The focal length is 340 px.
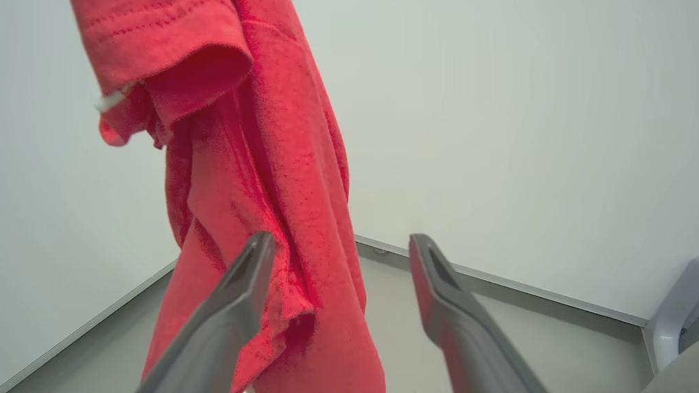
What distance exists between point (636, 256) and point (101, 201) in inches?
36.22

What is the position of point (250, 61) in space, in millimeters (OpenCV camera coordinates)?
(-32, -43, 108)

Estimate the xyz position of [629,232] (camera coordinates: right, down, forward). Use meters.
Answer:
(0.467, 0.061, 0.578)

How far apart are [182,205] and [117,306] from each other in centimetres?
63.8

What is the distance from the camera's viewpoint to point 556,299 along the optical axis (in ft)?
2.226

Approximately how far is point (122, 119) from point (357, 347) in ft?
0.400

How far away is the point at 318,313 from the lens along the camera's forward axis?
0.416ft

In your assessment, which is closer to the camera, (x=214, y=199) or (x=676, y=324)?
(x=214, y=199)

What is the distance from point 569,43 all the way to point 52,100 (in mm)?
747

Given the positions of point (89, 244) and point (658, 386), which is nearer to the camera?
point (658, 386)

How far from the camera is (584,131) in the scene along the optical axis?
545 millimetres

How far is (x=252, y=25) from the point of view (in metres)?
0.117

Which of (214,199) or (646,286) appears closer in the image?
(214,199)

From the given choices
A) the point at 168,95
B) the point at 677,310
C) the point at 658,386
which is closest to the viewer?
the point at 168,95

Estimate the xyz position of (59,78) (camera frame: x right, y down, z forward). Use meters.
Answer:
(-0.417, -0.171, 0.459)

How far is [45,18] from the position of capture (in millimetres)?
429

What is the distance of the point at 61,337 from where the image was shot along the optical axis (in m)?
0.526

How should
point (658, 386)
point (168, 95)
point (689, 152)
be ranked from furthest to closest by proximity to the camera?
point (689, 152)
point (658, 386)
point (168, 95)

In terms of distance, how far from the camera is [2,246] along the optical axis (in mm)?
429

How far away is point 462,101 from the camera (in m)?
0.599

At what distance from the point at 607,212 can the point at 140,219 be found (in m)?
0.834

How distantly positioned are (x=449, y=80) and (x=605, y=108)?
9.10 inches

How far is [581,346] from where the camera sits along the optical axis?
2.160ft
